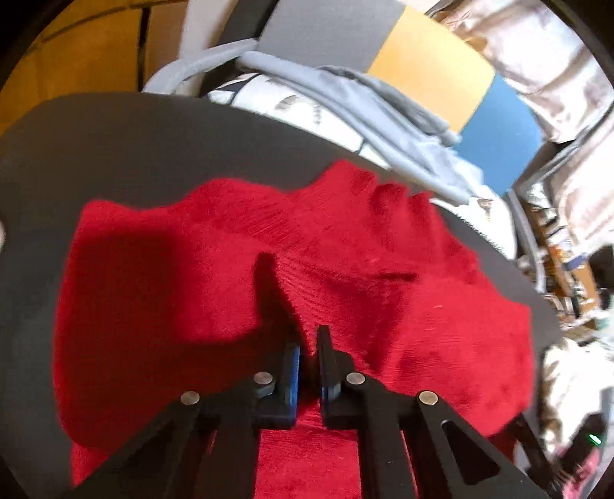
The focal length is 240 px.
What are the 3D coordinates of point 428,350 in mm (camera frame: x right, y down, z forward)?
(87, 58, 142)

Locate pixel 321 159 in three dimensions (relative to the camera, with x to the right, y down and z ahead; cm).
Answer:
(1.9, -13.0, 25.8)

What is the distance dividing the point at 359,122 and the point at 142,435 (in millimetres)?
635

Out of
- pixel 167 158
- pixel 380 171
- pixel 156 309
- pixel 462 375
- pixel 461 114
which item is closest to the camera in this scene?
pixel 156 309

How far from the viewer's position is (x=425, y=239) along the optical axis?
0.690ft

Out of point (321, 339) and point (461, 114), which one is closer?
point (321, 339)

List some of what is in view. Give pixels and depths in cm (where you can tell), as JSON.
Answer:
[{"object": "grey-blue garment", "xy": [365, 100], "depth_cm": 49.1}, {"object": "red knit sweater", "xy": [384, 269], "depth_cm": 17.2}, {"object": "black table", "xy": [134, 153], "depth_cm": 17.7}, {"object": "chair", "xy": [429, 76]}]

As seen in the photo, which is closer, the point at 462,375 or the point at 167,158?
the point at 462,375

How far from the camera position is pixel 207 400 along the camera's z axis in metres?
0.07

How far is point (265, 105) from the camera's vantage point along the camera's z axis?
0.44m

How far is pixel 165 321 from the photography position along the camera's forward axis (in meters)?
0.11

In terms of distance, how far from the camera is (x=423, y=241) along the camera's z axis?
20.8 centimetres

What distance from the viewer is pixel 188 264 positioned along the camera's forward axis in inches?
4.83

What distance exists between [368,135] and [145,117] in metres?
0.48

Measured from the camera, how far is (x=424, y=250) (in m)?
0.20

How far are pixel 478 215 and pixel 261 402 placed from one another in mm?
762

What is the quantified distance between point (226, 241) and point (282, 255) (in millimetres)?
36

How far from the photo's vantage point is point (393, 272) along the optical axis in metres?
0.17
